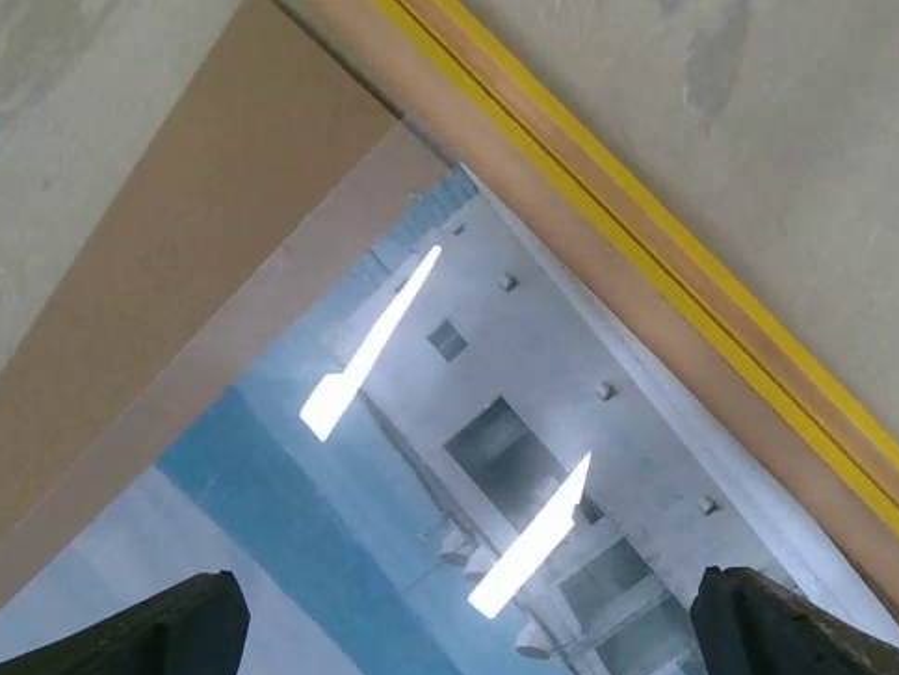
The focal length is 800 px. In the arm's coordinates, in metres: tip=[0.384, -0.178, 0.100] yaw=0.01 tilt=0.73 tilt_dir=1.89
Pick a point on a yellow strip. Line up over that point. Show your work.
Yellow strip: at (431, 43)
Spot straight below the gripper: (563, 504)
Gap right in the picture ≈ -0.036 m
Gap up in the picture ≈ 0.123 m
Picture right, in the arm's axes = (cos(yaw), sin(yaw)) = (cos(0.01), sin(0.01)) = (1.000, 0.010)
Picture up, in the arm's axes = (-sin(yaw), cos(yaw)) = (-0.010, 1.000)
Move = gap right × picture right + gap up × picture up = -0.036 × (1.000, 0.010) + 0.123 × (-0.010, 1.000) = (-0.037, 0.123) m
New position = tip + move = (0.384, -0.178) + (-0.037, 0.123) = (0.347, -0.055) m
Distance to move = √((-0.037)² + 0.123²) = 0.128 m
Lined up before moving (within 0.02 m)? 0.128 ≥ 0.02, so no
